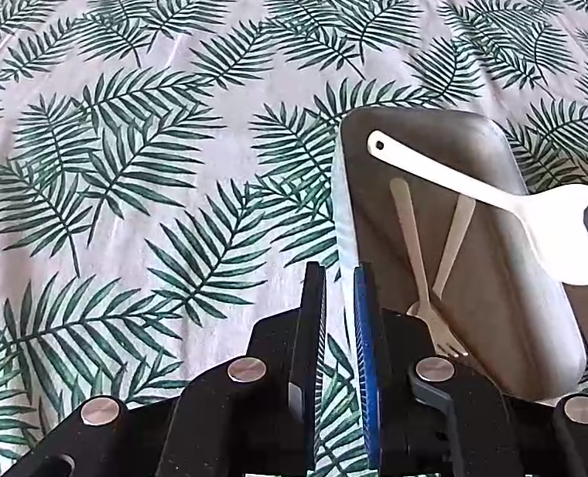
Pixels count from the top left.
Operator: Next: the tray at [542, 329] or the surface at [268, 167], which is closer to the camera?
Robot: That's the tray at [542, 329].
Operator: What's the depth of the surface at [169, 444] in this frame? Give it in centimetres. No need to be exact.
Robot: The surface at [169, 444] sits about 7 cm away.
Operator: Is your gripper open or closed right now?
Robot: My gripper is nearly closed, with only a narrow gap between its jaws.
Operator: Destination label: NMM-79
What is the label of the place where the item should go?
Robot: NMM-79
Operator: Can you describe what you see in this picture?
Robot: I see my black gripper over a leaf-patterned cloth, beside a greyish rectangular tray holding a fork and another slim light-coloured utensil, with a larger white utensil lying across it.
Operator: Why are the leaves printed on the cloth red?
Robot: The leaves printed on the cloth are actually green, not red.
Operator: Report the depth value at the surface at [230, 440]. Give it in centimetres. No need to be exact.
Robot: Maybe 7 cm.
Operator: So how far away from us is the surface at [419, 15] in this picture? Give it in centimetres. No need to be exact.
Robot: Estimated at 48 cm.
